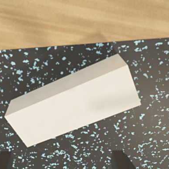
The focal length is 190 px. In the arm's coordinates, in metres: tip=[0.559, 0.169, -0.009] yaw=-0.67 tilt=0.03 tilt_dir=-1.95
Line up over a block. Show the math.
Block: pixel (73, 101)
Spot straight below the gripper: (60, 117)
Error right in the picture ≈ 0.008 m
Error up in the picture ≈ 0.012 m
Picture right, in the arm's axes = (cos(yaw), sin(yaw)) = (cos(-0.67), sin(-0.67)) = (0.784, -0.621)
Picture up, in the arm's axes = (-sin(yaw), cos(yaw)) = (0.621, 0.784)
Move = error right * picture right + error up * picture up = 0.008 * (0.784, -0.621) + 0.012 * (0.621, 0.784) = (0.014, 0.004) m
Goal = tip + move = (0.559, 0.169) + (0.014, 0.004) = (0.573, 0.173) m
Distance to move = sqrt(0.014^2 + 0.004^2) = 0.015 m
Lined up already (within 0.02 m)? 0.015 < 0.02, so yes
